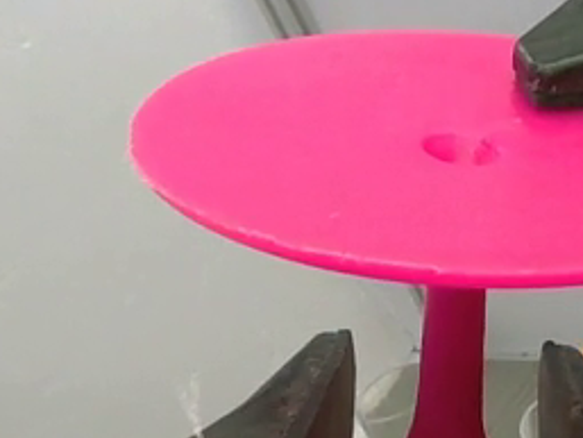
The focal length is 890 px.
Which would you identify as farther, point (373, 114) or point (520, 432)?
point (520, 432)

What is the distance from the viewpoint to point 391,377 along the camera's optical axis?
0.947 meters

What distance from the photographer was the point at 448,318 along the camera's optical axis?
0.115 meters

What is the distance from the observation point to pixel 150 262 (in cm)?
79.2

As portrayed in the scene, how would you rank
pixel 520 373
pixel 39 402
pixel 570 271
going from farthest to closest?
1. pixel 520 373
2. pixel 39 402
3. pixel 570 271

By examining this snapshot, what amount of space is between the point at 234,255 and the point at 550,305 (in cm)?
31.6

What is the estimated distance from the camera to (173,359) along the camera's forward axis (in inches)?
31.33

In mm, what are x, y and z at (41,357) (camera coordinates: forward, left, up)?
(728, 189, -108)

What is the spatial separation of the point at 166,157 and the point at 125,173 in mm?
702

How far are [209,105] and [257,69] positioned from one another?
0.050ft

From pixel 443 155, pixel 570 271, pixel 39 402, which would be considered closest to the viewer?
pixel 570 271

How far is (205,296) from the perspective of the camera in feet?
2.693

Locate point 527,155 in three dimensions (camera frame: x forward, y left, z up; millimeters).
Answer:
(99, -27, 7)

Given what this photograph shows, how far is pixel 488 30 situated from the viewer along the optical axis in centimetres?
74.7

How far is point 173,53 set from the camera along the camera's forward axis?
825mm

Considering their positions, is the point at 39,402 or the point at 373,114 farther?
the point at 39,402

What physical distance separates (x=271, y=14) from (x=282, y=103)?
0.796 meters

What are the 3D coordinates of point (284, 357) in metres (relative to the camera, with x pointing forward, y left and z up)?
(0.865, 0.005, -0.133)

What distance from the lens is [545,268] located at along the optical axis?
75mm

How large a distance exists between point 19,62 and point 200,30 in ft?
0.560

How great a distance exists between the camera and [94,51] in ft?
2.557

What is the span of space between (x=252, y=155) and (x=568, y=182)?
0.034 m

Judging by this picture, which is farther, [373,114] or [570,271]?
[373,114]
